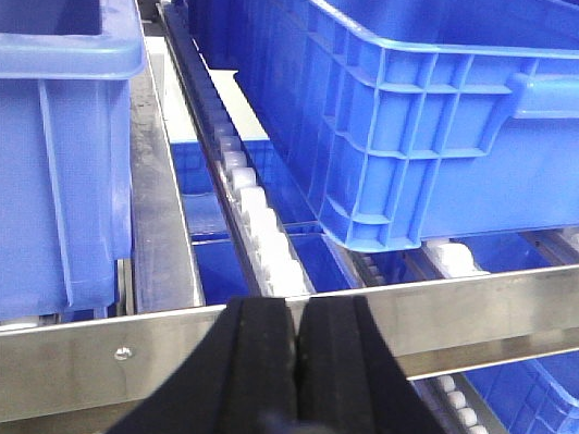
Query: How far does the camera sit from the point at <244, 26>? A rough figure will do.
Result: Roughly 0.62 meters from the viewpoint.
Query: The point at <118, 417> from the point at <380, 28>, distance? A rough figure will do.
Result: Best guess: 0.62 meters.
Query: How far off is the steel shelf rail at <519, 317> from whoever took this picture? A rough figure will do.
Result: Estimated at 0.41 meters.
